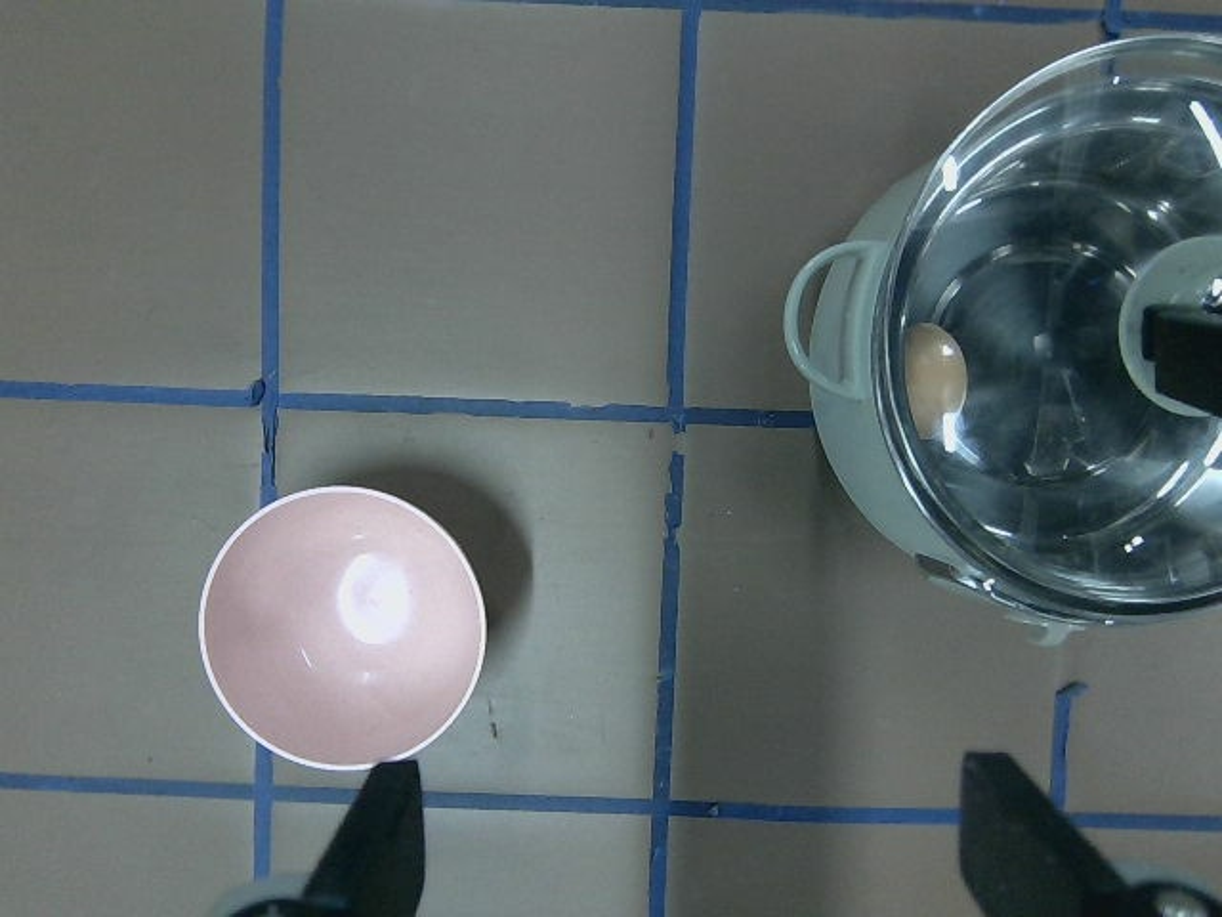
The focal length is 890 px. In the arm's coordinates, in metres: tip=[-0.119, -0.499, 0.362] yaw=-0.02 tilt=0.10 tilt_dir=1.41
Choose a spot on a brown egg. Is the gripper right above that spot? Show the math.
Brown egg: at (936, 371)
Where the gripper would land: (634, 553)
Offset right in the picture: about 0.151 m
Offset up in the picture: about 0.097 m
Picture right, in the arm's axes = (cos(yaw), sin(yaw)) = (cos(-0.02), sin(-0.02)) = (1.000, -0.020)
Picture up, in the arm's axes = (-sin(yaw), cos(yaw)) = (0.020, 1.000)
Move = offset right * picture right + offset up * picture up = 0.151 * (1.000, -0.020) + 0.097 * (0.020, 1.000) = (0.153, 0.094) m
Goal = tip + move = (-0.119, -0.499) + (0.153, 0.094) = (0.034, -0.405) m
Length of the move = sqrt(0.153^2 + 0.094^2) = 0.180 m
Lined up (within 0.02 m)? 0.180 >= 0.02, so no
